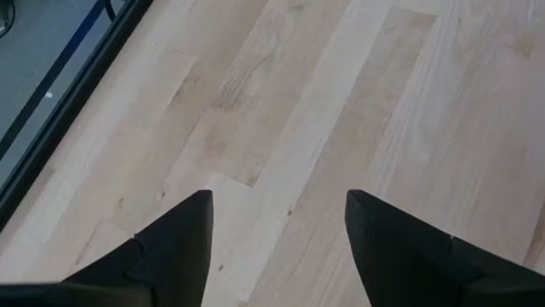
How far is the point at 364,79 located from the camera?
1.289 feet

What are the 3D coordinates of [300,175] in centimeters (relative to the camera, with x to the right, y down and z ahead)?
(2.6, 2.1, 37.2)

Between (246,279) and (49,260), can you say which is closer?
(246,279)

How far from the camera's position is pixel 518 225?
1.054 feet

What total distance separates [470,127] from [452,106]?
0.084 ft

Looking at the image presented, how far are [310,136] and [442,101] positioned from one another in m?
0.131

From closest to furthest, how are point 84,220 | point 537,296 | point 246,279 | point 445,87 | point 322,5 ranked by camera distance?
point 537,296 → point 246,279 → point 445,87 → point 84,220 → point 322,5

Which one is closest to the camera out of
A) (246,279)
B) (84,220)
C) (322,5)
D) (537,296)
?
(537,296)

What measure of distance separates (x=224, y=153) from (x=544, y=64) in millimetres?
320

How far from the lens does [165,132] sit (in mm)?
419

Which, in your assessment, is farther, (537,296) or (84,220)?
(84,220)

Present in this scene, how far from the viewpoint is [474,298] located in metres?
0.057

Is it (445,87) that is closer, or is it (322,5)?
(445,87)

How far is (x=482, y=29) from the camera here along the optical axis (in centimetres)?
38.6

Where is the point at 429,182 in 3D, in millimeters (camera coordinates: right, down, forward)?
(142, 26, 346)

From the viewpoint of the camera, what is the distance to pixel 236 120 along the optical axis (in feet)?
1.335

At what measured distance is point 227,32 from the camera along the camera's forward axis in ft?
1.474

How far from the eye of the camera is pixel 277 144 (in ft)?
1.274

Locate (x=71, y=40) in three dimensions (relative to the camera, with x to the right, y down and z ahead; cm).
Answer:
(-95.4, -53.3, 168.3)

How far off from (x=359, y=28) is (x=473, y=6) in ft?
0.380

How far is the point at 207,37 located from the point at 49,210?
278 millimetres

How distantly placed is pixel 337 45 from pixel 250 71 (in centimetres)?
10.1

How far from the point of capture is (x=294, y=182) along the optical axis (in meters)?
0.371
